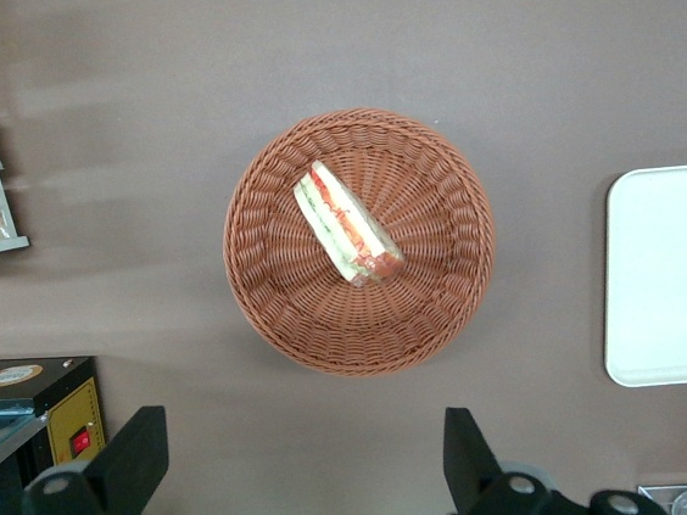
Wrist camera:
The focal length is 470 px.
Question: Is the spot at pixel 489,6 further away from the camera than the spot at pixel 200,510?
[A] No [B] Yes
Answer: A

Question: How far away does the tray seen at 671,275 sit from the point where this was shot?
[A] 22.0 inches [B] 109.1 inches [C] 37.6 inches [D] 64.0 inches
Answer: A

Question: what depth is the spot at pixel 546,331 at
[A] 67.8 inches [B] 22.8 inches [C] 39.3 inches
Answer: B

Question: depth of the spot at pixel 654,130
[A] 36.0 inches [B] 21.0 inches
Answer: B

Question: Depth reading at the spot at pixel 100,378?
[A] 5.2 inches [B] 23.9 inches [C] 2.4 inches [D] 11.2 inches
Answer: B

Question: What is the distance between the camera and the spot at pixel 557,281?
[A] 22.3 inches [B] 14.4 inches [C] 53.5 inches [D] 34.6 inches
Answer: A

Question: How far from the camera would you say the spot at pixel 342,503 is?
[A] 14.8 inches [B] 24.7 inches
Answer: B

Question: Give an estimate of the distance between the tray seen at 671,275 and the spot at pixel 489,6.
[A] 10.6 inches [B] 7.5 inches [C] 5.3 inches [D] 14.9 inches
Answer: D

